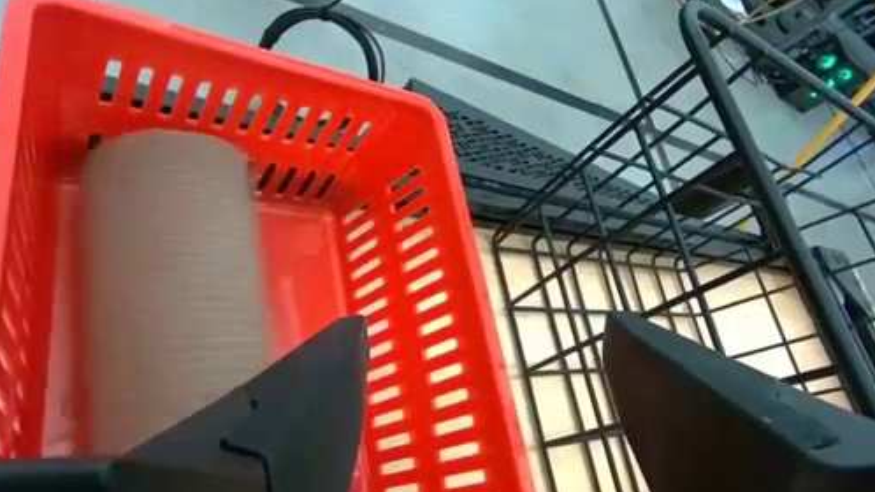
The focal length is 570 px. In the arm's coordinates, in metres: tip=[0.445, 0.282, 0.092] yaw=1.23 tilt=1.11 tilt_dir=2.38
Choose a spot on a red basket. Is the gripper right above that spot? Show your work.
Red basket: pixel (397, 227)
Going straight down, the gripper lands at: (289, 427)
Gap right in the image ≈ 0.011 m
Gap up in the image ≈ 0.057 m
Image right, in the arm's axes = (cos(yaw), sin(yaw)) = (cos(1.23), sin(1.23)) = (0.334, 0.942)
Image up, in the arm's axes = (-sin(yaw), cos(yaw)) = (-0.942, 0.334)
Move = gap right × image right + gap up × image up = 0.011 × (0.334, 0.942) + 0.057 × (-0.942, 0.334) = (-0.050, 0.029) m
Goal = tip + move = (0.445, 0.282) + (-0.050, 0.029) = (0.395, 0.311) m
Length of the move = √((-0.050)² + 0.029²) = 0.058 m
Lined up (within 0.02 m)? 0.058 ≥ 0.02, so no
